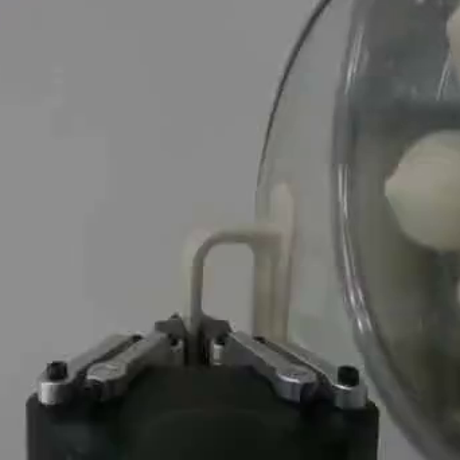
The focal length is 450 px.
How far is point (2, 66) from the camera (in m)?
0.51
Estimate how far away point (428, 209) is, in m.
0.27
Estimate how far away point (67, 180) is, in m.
0.53
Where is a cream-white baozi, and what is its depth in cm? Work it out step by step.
Location: (441, 187)
Edge pixels: (442, 131), (442, 250)
Size in the image = 250 - 131 = 119 px
True size ≈ 7.5 cm
Depth = focal length · true size / size in the image = 450 · 7.5 / 119 = 28.4 cm
